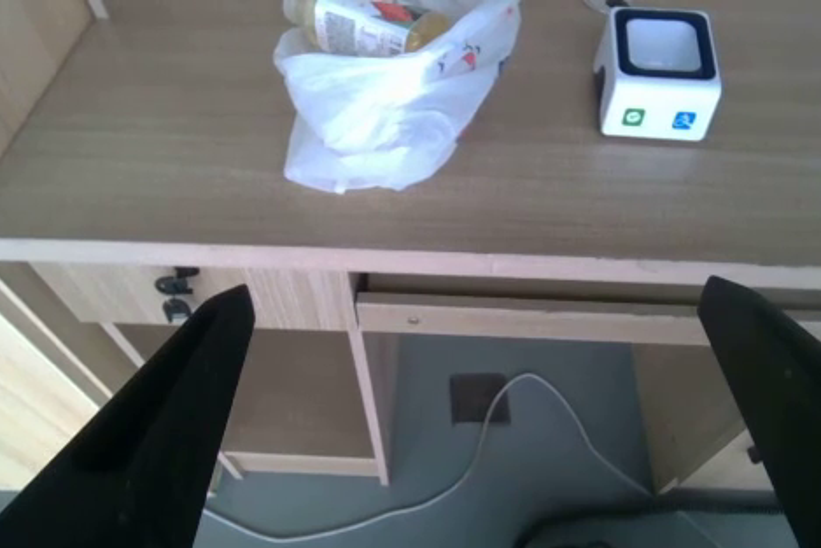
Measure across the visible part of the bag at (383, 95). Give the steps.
True size ≈ 14.5 cm
Edge pixels: (293, 101), (489, 90)
Apparent size = sqrt((489 - 293)^2 + (101 - 90)^2) = 196 px
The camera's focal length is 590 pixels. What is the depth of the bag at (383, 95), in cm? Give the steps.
Depth = focal length * true size / apparent size = 590 * 14.5 / 196 = 43.6 cm
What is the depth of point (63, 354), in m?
0.61
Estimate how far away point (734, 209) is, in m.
0.48
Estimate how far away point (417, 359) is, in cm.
118.5
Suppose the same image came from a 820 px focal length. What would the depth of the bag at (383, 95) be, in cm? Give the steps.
Depth = focal length * true size / apparent size = 820 * 14.5 / 196 = 60.7 cm
